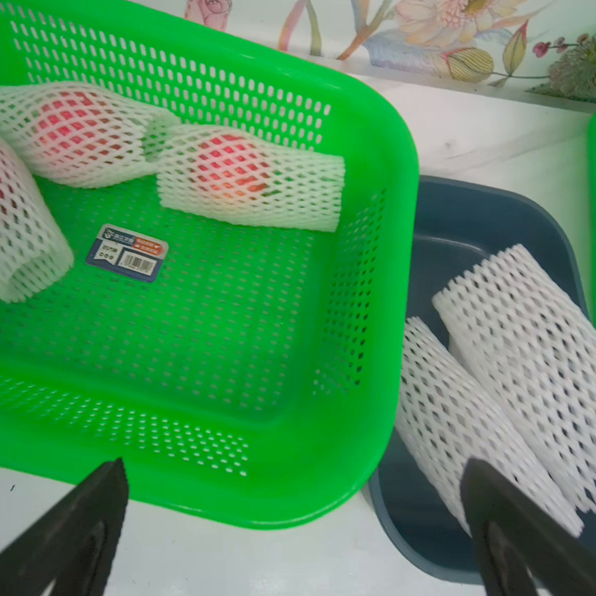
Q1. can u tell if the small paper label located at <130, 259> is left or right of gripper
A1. Left.

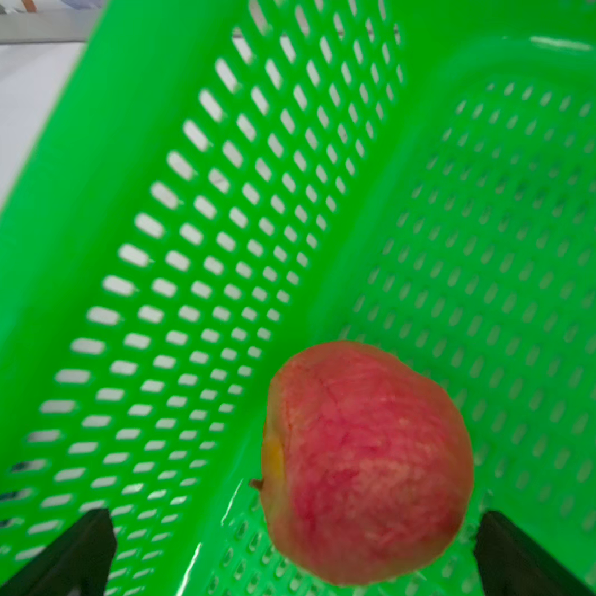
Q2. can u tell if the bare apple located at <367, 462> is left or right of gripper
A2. Right.

